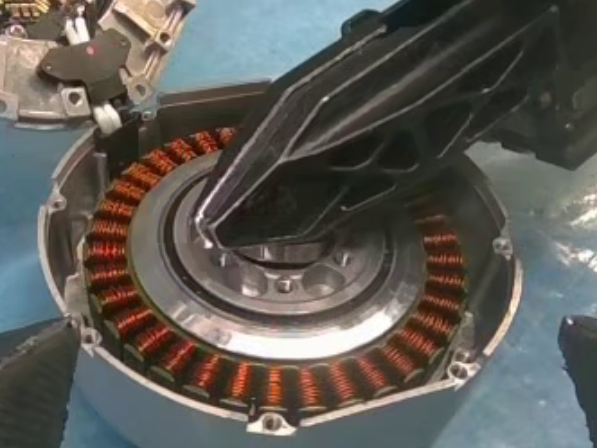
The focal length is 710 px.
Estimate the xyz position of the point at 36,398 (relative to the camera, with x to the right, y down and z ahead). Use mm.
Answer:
(-32, 21, 81)

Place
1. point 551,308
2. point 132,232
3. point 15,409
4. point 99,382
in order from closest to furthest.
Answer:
1. point 15,409
2. point 99,382
3. point 132,232
4. point 551,308

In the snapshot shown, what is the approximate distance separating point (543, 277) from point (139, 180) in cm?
10.4

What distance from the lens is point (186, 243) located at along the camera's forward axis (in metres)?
0.136

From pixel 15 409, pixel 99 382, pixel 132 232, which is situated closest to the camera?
pixel 15 409

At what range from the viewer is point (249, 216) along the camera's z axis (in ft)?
0.429

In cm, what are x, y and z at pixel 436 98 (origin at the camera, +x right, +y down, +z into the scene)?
(2.4, -2.2, 12.6)

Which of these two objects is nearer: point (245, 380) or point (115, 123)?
point (245, 380)

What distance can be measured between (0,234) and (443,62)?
0.110 m

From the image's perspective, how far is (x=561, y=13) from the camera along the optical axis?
0.134 meters

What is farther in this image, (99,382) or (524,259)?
(524,259)

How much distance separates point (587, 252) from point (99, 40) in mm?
134

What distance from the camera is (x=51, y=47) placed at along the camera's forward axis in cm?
14.7

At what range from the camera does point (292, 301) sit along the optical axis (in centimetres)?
13.0

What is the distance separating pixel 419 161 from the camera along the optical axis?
132mm

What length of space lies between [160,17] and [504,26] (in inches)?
3.17

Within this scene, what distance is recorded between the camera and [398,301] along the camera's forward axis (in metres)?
0.134

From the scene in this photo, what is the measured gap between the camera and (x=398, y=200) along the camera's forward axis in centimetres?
13.8

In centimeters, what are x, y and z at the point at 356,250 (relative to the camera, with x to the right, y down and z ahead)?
(1.1, 0.6, 14.0)

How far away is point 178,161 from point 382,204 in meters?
0.048

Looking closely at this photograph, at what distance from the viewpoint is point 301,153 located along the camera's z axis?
0.125 meters

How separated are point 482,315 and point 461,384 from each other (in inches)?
0.90
